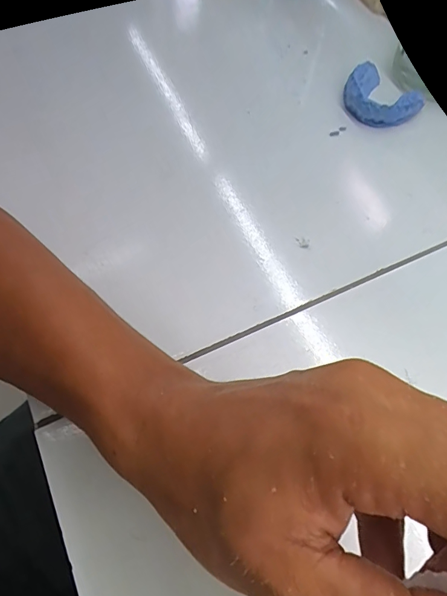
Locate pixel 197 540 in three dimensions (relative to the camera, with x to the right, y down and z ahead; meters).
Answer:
(-0.009, 0.081, 0.136)

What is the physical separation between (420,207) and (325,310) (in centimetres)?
62.2

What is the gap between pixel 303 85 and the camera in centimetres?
52.5

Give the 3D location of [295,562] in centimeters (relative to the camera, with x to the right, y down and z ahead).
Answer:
(2.2, 7.9, 12.1)

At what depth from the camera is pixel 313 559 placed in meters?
0.122

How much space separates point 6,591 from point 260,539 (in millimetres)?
394

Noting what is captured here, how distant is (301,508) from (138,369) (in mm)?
85

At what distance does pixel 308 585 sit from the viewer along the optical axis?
118 millimetres

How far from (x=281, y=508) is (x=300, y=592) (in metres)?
0.025

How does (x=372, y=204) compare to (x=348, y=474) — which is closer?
(x=348, y=474)

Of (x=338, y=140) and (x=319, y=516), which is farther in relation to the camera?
(x=338, y=140)

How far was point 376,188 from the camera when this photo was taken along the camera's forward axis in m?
0.753

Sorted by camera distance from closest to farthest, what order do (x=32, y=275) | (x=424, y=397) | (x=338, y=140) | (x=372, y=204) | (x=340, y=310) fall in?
(x=424, y=397) → (x=32, y=275) → (x=340, y=310) → (x=338, y=140) → (x=372, y=204)

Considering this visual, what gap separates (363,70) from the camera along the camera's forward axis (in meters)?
0.337

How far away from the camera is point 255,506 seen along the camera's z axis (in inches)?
4.71

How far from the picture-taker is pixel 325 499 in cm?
11.5

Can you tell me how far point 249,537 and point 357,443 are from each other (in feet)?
0.146

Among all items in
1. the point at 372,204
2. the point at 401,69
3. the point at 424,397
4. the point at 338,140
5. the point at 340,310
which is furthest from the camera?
the point at 372,204

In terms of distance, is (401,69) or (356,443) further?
(401,69)

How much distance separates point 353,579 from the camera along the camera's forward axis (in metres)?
0.118

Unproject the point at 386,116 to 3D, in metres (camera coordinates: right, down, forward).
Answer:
(0.131, -0.145, 0.325)

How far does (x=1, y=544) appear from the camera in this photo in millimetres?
401

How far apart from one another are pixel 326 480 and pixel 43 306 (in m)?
0.145
